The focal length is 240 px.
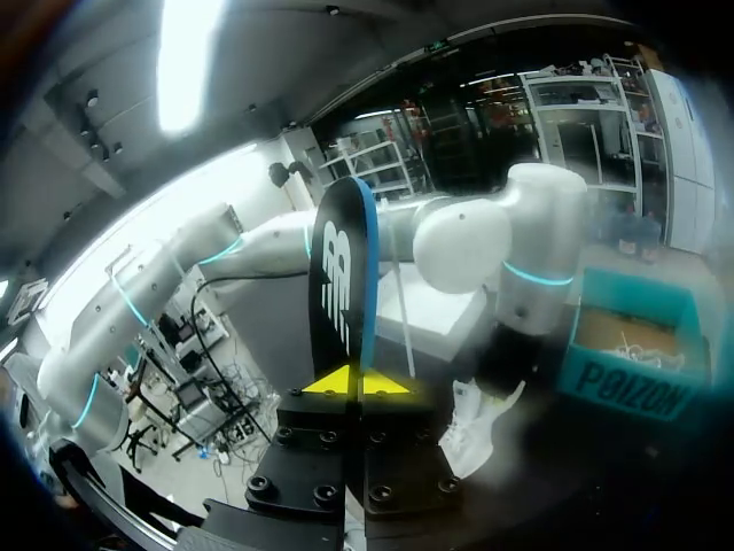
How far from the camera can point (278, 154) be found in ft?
14.361

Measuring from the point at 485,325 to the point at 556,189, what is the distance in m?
0.562

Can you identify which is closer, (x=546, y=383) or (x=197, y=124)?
(x=546, y=383)

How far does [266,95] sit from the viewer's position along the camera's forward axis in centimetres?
337.7

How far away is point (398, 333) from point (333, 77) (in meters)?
4.299

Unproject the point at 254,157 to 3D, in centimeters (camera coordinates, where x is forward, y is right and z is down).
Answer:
(408.9, -209.9, -237.3)

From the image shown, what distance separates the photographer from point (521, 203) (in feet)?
0.638

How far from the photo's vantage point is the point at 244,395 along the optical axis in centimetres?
177.5

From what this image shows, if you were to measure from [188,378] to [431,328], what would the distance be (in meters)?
2.086

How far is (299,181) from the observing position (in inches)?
185.15

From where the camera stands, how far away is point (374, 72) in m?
2.805

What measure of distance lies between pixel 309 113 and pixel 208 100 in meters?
2.212

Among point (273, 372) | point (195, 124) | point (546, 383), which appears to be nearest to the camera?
point (546, 383)

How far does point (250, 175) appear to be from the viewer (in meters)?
4.100

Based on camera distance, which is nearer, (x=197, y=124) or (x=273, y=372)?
(x=273, y=372)

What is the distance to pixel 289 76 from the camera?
9.728 feet

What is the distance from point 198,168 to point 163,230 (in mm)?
1280

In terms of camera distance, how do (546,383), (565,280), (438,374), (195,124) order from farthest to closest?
(195,124), (438,374), (546,383), (565,280)

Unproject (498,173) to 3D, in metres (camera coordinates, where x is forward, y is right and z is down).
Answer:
(3.742, 2.630, -1.950)

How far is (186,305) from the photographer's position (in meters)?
3.413

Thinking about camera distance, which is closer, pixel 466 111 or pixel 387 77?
pixel 387 77

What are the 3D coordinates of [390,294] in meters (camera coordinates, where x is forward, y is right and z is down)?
(0.790, 0.102, 0.057)

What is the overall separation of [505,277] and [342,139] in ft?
14.057
